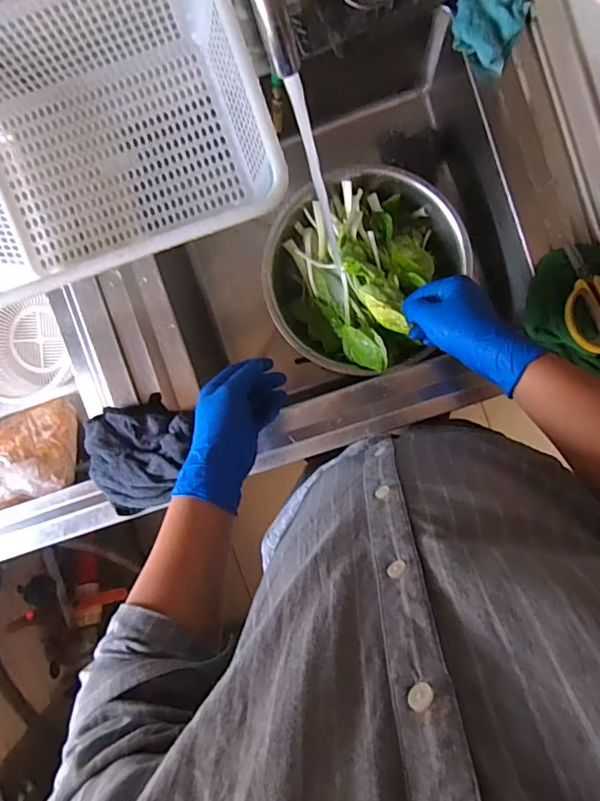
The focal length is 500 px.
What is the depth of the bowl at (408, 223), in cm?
73.3
